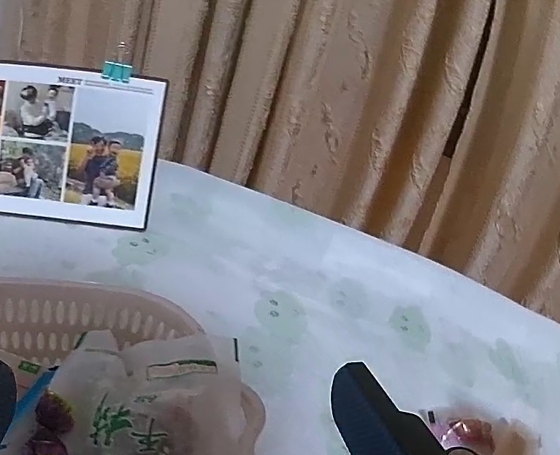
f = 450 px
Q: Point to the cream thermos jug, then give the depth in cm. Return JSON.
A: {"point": null, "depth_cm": null}
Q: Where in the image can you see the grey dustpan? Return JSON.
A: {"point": null}
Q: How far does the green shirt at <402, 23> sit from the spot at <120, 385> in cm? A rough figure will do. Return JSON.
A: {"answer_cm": null}
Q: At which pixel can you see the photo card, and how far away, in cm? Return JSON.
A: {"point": [14, 142], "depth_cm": 35}
